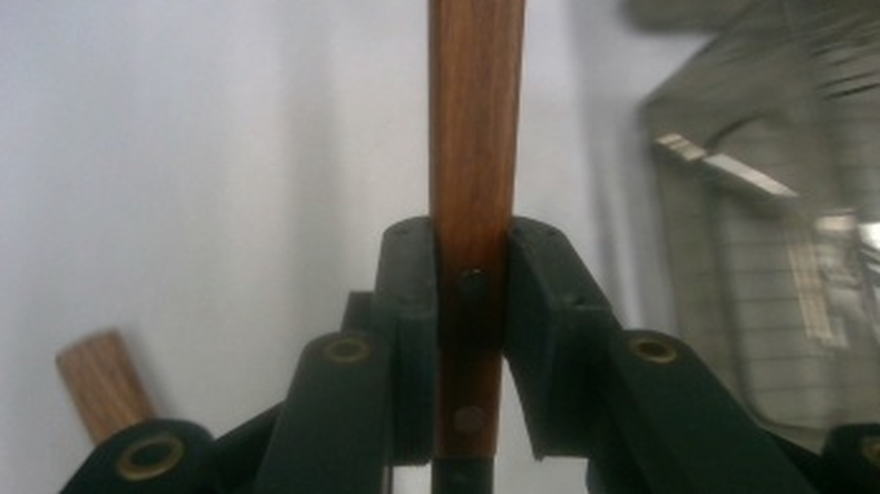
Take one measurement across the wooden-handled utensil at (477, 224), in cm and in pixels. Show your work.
Real size ≈ 1.2 cm
Edge pixels: (432, 224), (510, 224)
Size in the image = 510 − 432 = 78 px
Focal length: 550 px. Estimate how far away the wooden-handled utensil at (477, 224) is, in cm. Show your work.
Depth = focal length × real size ÷ size in the image = 550 × 1.2 ÷ 78 = 8.5 cm
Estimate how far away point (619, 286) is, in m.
0.19
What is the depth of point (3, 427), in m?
0.15
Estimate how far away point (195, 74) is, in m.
0.18
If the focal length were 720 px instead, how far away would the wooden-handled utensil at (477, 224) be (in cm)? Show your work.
Depth = focal length × real size ÷ size in the image = 720 × 1.2 ÷ 78 = 11.1 cm
